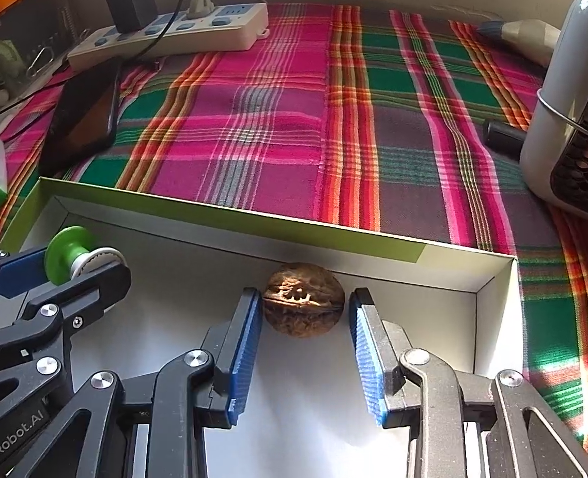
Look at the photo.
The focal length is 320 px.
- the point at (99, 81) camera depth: 24.1 centimetres
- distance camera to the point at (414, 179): 16.5 centimetres
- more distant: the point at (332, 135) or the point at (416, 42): the point at (416, 42)
